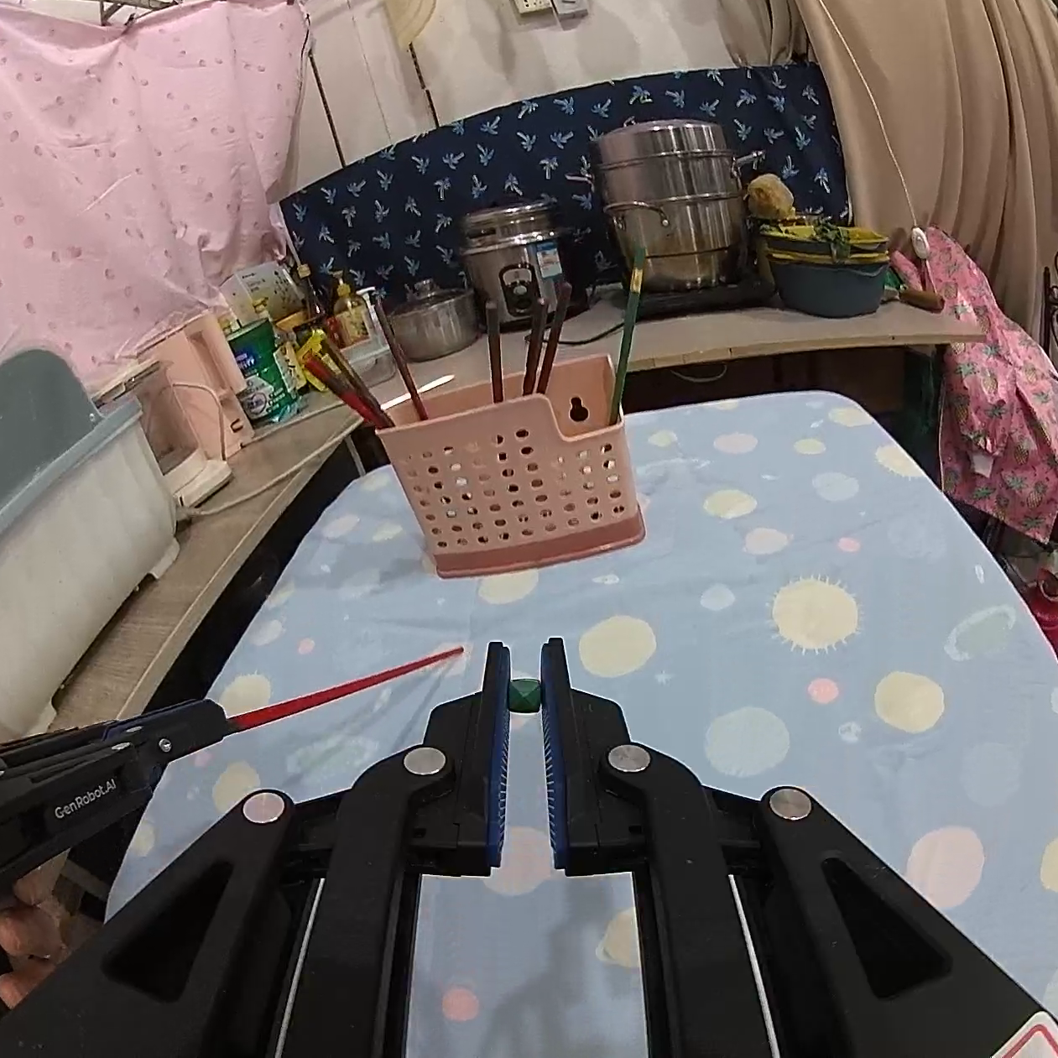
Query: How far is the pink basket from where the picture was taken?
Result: 39.5 cm
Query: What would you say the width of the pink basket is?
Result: 17.8 cm
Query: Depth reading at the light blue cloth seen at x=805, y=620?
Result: 30.8 cm
